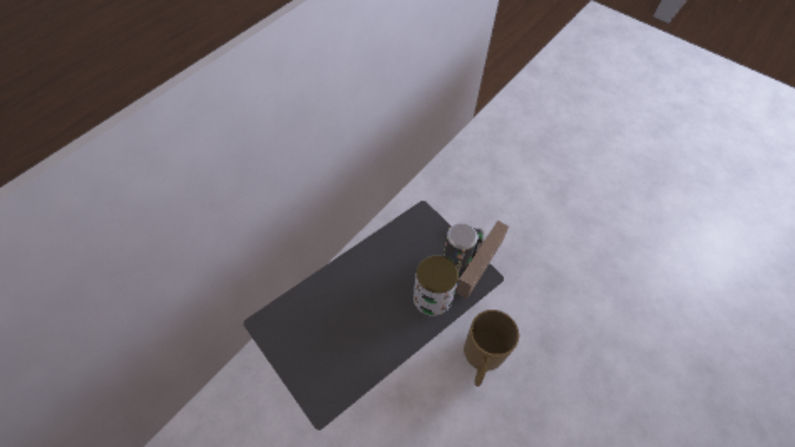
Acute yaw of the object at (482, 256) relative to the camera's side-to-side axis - 57 deg
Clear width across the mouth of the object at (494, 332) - 0.074 metres
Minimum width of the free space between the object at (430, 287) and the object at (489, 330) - 0.059 metres
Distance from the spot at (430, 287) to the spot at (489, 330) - 0.156 metres
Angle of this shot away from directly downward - 33 deg
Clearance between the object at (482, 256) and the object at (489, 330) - 0.064 metres
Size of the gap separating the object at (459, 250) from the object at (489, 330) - 0.104 metres
